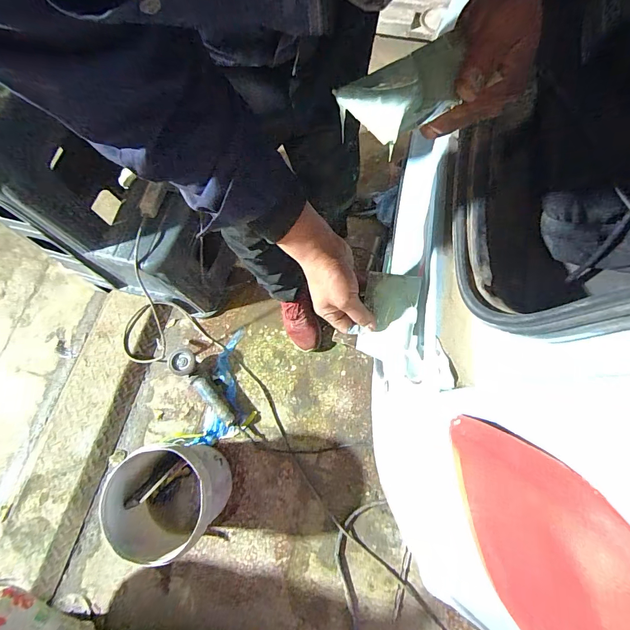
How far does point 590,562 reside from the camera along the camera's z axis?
193 mm

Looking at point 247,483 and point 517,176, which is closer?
point 517,176

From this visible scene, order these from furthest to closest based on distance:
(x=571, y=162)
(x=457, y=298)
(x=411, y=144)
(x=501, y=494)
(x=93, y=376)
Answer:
(x=93, y=376) → (x=411, y=144) → (x=571, y=162) → (x=457, y=298) → (x=501, y=494)

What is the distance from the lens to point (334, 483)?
102.4cm

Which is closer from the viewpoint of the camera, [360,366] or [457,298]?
[457,298]

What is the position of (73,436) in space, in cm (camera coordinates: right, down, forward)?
(-77.8, 39.1, 112.0)

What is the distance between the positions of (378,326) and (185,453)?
25.32 inches

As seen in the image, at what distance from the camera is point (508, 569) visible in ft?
0.87

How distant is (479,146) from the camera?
0.49 metres

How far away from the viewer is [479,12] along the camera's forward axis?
286 millimetres

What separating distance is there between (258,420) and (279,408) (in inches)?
2.94

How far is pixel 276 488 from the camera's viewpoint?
3.426 feet

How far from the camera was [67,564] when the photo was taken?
1.02 metres

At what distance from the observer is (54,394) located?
1187 millimetres

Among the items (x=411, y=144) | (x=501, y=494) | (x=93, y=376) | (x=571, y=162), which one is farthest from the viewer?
(x=93, y=376)

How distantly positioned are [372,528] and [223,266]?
2.969ft

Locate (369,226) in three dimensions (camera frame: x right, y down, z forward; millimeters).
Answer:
(197, -321, 1254)

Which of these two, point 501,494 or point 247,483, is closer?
point 501,494

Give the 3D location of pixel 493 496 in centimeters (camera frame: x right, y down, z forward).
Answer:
(14.1, 14.3, 27.3)

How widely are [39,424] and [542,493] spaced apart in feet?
4.66

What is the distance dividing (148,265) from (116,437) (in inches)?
23.33

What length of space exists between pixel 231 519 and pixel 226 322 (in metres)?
0.61

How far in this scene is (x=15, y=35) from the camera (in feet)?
0.75
